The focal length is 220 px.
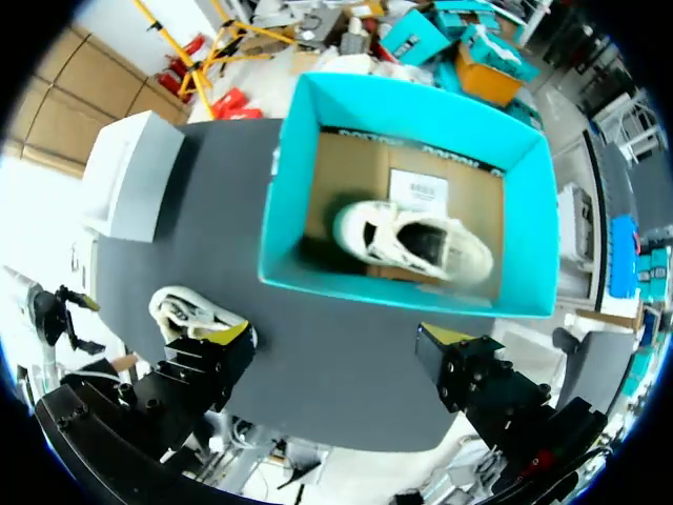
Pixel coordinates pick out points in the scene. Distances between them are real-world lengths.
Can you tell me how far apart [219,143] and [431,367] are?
0.537 m

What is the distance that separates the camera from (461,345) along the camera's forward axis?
0.072m

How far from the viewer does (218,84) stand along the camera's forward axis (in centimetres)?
130.7

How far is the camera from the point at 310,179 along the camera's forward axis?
1.205 ft

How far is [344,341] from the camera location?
36.9 cm

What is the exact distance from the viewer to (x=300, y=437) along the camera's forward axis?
36.3 centimetres

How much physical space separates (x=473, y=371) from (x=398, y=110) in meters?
0.346

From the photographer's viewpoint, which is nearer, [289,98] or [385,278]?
[385,278]

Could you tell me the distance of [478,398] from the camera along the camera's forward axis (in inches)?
1.85

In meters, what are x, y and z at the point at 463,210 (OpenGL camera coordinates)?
(0.234, 0.072, -0.359)

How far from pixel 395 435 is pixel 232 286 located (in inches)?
18.48

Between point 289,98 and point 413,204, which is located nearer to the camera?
point 413,204

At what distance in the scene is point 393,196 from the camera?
373mm

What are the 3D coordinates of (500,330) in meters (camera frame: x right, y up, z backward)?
(0.335, -0.166, -0.343)

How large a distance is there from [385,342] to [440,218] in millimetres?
231

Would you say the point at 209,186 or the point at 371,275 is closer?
the point at 371,275

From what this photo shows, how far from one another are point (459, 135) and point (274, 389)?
58.0 cm

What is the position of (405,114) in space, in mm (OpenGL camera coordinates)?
(107, 211, -288)

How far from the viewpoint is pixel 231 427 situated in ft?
2.713

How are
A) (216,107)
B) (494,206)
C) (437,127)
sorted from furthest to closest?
(216,107) > (494,206) > (437,127)

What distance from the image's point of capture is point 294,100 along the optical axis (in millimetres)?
242

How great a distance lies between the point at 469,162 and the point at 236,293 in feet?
1.682

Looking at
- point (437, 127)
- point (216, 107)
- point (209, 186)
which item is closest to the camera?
point (437, 127)
